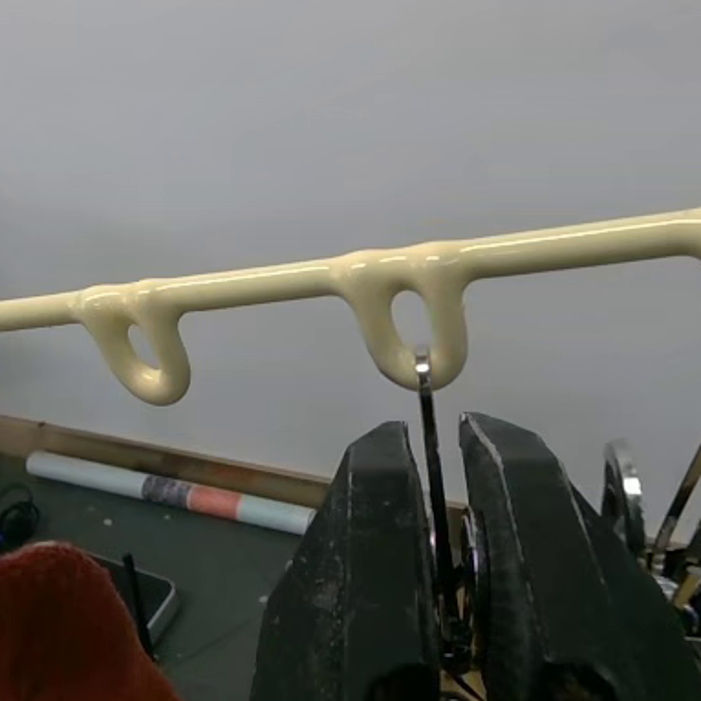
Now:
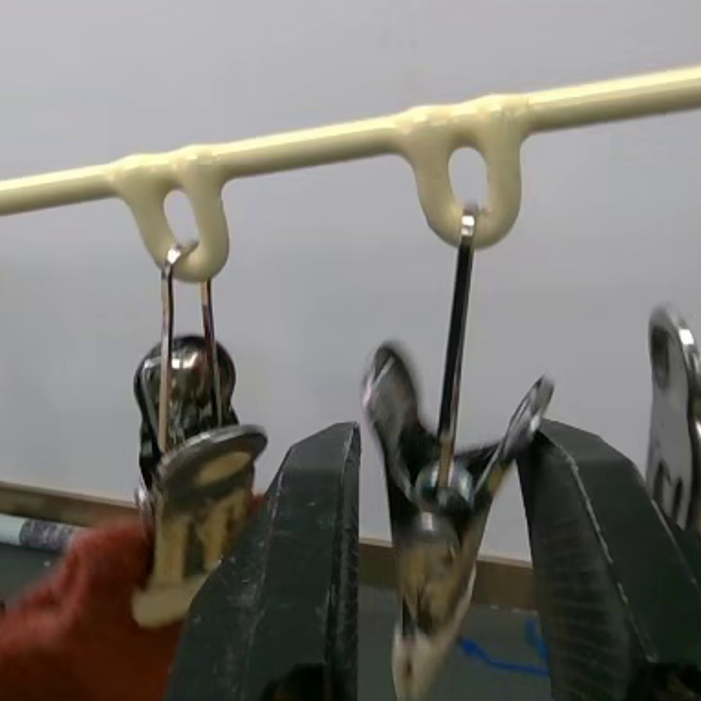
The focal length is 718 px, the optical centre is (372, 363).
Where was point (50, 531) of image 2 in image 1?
[169, 487]
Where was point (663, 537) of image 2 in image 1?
on the gripper
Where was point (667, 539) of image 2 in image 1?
on the gripper
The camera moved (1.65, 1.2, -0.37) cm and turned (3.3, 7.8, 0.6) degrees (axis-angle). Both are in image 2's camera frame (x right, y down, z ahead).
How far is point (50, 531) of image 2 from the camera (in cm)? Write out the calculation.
Match in image 1: (169, 487)
Lens distortion: small
With the camera's turn undone = (169, 487) rotated by (-3.3, -7.8, -0.6) degrees = (57, 540)
Disparity in y = 540 - 531 = 9 px, too small to triangulate
Depth by eye: about 106.9 cm
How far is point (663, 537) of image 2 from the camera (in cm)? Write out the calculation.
Match in image 1: it moves with the camera, so can't triangulate
Depth by eye: about 7.2 cm
